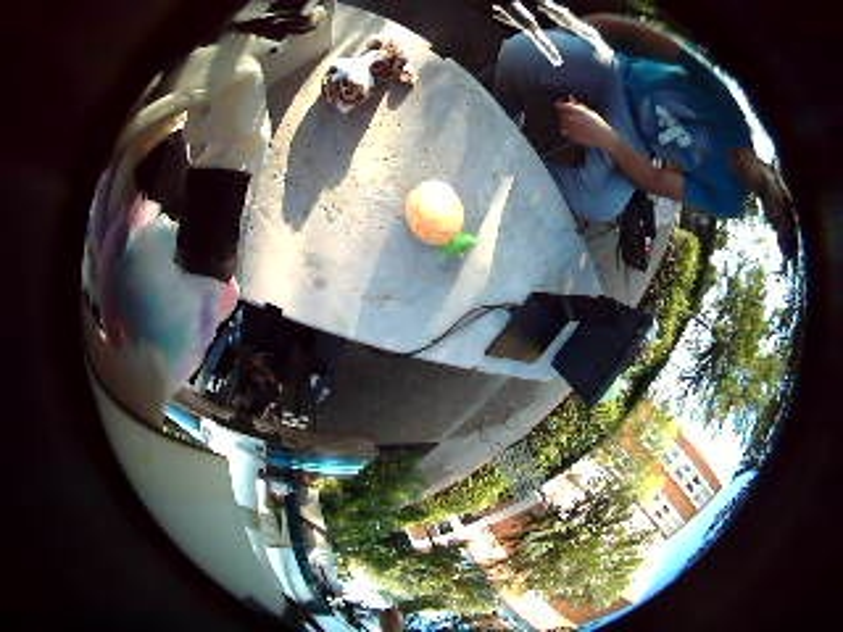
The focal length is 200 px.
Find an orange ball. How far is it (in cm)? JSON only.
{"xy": [435, 214], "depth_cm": 27.6}
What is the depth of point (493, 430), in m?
2.542
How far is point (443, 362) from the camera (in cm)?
57.4
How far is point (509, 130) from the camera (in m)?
0.333
